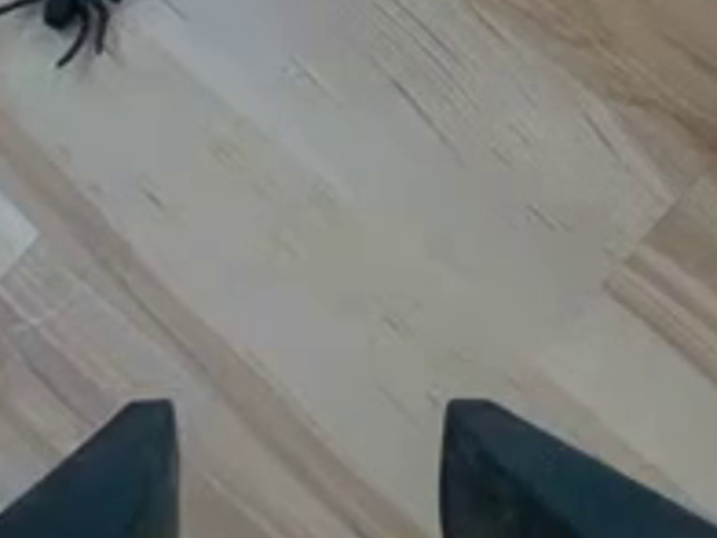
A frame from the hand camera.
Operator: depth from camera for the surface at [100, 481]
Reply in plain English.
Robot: Measured from the camera, the surface at [100, 481] is 0.084m away.
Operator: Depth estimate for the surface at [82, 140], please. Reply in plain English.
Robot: The surface at [82, 140] appears at a camera distance of 0.235m.
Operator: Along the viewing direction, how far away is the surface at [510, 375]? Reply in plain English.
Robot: In camera coordinates, the surface at [510, 375] has a depth of 0.215m.
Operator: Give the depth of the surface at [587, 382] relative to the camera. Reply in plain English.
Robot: Looking through the camera, the surface at [587, 382] is about 0.213m away.
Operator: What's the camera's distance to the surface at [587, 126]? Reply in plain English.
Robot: The range from the camera to the surface at [587, 126] is 0.220m.
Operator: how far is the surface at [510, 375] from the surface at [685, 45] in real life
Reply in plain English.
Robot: The surface at [510, 375] lies at a distance from the surface at [685, 45] of about 0.067m.
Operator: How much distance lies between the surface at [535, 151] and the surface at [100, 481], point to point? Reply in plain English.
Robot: The 3D distance between the surface at [535, 151] and the surface at [100, 481] comes to 0.150m.
